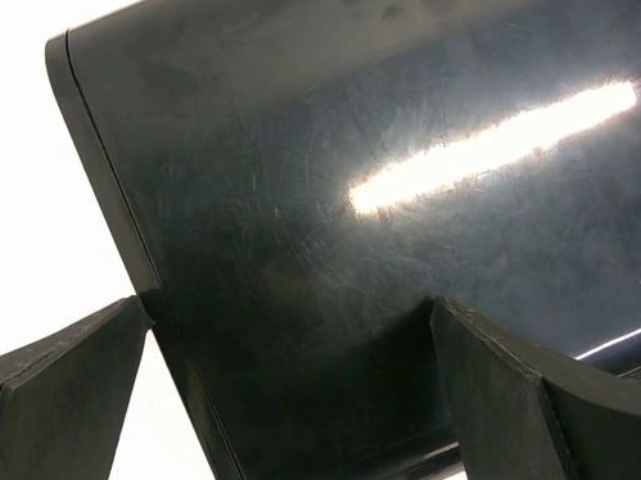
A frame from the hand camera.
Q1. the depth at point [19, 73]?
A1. 33.0 centimetres.

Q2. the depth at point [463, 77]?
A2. 15.2 centimetres.

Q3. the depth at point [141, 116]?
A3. 14.8 centimetres.

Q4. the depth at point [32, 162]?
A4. 32.9 centimetres.

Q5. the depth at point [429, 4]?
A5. 15.2 centimetres.

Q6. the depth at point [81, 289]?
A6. 32.9 centimetres.

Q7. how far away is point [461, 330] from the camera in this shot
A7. 12.3 centimetres.

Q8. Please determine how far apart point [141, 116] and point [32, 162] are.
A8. 22.9 centimetres.

